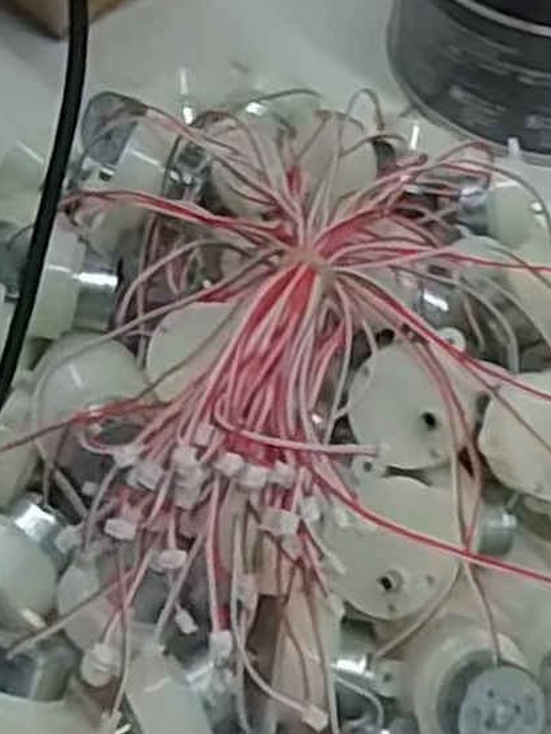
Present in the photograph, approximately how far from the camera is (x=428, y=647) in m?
0.275

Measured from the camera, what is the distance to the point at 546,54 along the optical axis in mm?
366

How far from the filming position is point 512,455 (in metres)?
0.277

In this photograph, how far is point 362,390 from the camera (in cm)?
28.8

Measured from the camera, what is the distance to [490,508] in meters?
0.293

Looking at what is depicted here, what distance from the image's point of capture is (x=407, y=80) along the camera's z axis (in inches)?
15.84
